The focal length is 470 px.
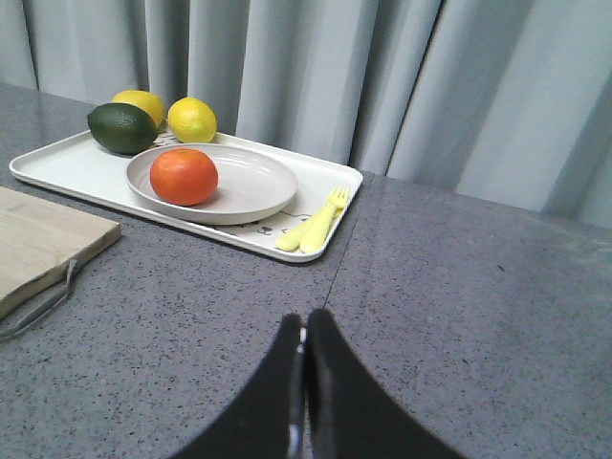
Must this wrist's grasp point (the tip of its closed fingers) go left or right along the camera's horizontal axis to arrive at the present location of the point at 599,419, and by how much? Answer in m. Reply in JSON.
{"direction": "right", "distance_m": 0.216}

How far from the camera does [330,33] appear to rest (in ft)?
2.168

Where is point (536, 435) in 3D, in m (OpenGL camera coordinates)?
(0.162, -0.150, -0.328)

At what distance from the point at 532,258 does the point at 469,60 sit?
10.85 inches

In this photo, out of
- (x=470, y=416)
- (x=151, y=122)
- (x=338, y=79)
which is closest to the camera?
(x=470, y=416)

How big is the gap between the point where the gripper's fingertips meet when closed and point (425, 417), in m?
0.250

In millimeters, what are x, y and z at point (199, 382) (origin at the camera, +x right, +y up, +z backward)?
(-71, -113, -326)

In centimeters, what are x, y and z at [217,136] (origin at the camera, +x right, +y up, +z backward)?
(-13.3, 12.8, -73.4)

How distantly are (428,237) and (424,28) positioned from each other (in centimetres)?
28.2

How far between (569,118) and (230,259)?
0.490m

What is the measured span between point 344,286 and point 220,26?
47.9cm

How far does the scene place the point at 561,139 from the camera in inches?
25.52

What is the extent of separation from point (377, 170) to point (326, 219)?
22.6cm

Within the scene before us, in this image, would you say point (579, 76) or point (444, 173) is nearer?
point (579, 76)

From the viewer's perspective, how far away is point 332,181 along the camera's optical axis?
2.177ft

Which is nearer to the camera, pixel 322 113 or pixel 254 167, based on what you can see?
pixel 254 167

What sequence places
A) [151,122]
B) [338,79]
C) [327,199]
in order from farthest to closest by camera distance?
[338,79] > [151,122] > [327,199]

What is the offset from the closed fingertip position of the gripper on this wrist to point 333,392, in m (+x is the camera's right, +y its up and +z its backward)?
(0.002, 0.003, 0.039)

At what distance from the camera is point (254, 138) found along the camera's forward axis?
0.763 metres

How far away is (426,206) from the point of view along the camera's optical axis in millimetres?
646

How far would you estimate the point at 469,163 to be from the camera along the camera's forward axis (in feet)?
2.323

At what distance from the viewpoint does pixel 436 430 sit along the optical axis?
0.319 metres

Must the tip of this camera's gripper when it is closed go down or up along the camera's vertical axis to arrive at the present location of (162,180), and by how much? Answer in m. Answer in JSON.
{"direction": "up", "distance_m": 0.072}

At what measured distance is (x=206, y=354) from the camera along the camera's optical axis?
0.350 m

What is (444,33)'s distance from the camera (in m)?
0.618

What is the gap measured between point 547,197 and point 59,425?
2.161ft

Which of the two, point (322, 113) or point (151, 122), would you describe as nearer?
point (151, 122)
